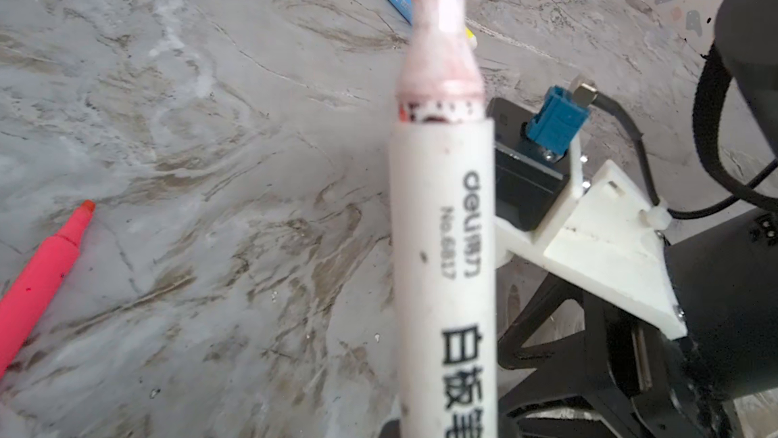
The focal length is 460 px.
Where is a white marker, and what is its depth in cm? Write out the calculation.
Position in the image: (440, 149)
Edge pixels: (392, 247), (493, 245)
Size in pixels = √((493 − 392)² + (247 − 245)²) = 101 px
Physical size ≈ 1.4 cm
Distance = focal length × physical size ÷ size in pixels = 460 × 1.4 ÷ 101 = 6.4 cm
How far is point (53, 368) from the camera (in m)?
0.197
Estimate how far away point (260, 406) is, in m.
0.214
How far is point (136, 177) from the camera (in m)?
0.258
